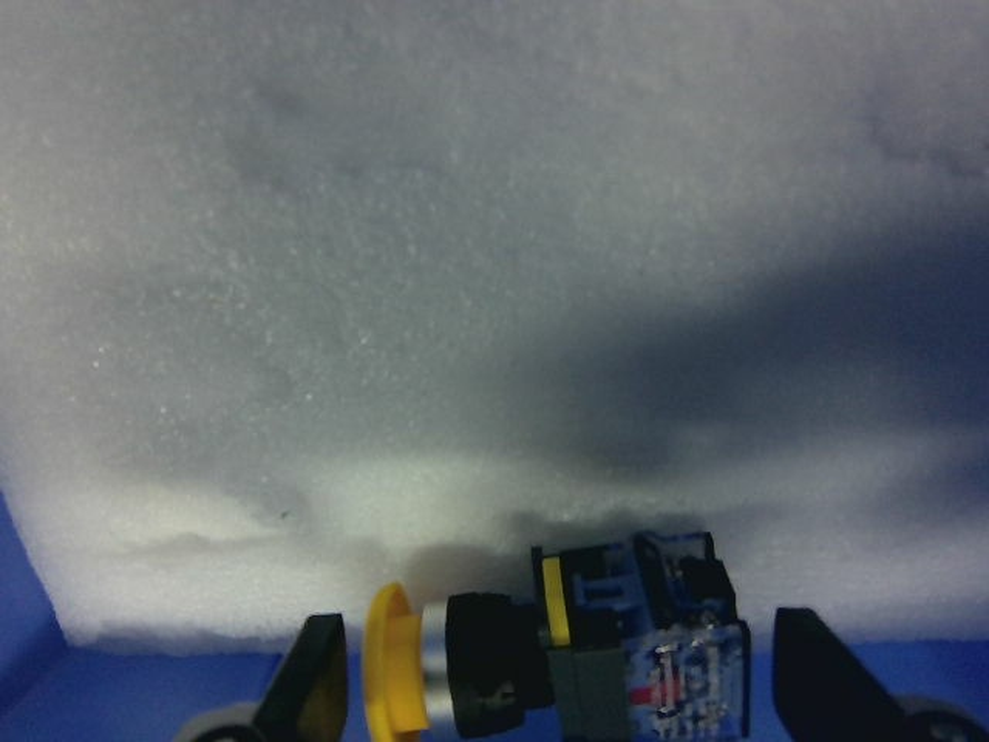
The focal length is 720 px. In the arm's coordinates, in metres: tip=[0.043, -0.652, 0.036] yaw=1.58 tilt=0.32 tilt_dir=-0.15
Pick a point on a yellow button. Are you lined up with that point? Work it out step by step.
Yellow button: at (555, 650)
Spot straight below the gripper: (554, 630)
Offset right in the image ≈ 0.000 m
Offset up in the image ≈ 0.010 m (measured parallel to the ground, though from here the point appears below the landing spot)
Image right, in the arm's axes = (cos(yaw), sin(yaw)) = (cos(1.58), sin(1.58)) = (-0.009, 1.000)
Image up, in the arm's axes = (-sin(yaw), cos(yaw)) = (-1.000, -0.009)
Move = offset right · image right + offset up · image up = 0.000 · (-0.009, 1.000) + 0.010 · (-1.000, -0.009) = (-0.010, 0.000) m
New position = tip + move = (0.043, -0.652) + (-0.010, 0.000) = (0.033, -0.652) m
Length of the move = √((-0.010)² + 0.000²) = 0.010 m
Lined up (within 0.02 m)? 0.010 < 0.02, so yes
